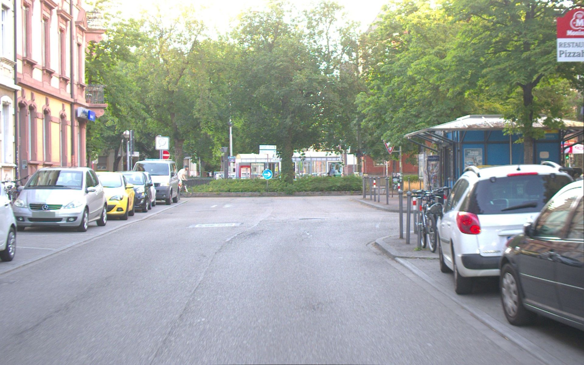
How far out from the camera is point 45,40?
40.4m

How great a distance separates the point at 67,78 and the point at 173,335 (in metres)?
36.5

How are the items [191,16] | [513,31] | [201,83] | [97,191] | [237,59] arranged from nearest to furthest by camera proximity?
[97,191], [513,31], [191,16], [237,59], [201,83]

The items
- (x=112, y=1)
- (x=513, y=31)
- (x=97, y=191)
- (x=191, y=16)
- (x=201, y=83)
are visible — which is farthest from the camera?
(x=201, y=83)

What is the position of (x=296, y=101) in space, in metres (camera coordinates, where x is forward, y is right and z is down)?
(62.54, 0.40, -4.59)

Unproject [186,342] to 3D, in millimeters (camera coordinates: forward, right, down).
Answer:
(9134, -908, 1428)

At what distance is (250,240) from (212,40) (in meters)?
41.3

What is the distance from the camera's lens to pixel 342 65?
62.1 m

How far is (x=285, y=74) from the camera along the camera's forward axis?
6067cm

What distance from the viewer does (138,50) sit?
54.6 metres

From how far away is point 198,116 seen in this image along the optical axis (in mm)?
63622

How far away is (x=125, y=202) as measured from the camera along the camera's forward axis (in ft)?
103

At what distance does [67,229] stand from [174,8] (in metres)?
39.9

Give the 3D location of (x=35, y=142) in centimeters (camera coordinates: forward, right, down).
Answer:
(3888, -950, -134)

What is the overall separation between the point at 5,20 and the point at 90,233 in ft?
40.9

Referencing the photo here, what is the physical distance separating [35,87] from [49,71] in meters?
2.65

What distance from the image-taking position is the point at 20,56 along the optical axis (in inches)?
1433

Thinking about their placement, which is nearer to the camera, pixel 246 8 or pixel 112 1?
pixel 112 1

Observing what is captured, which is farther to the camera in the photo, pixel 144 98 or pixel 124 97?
pixel 144 98

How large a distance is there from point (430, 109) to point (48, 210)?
24393 mm

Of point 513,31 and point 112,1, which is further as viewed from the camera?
point 112,1

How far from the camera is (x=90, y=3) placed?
163 ft

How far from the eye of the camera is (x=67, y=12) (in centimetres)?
4471
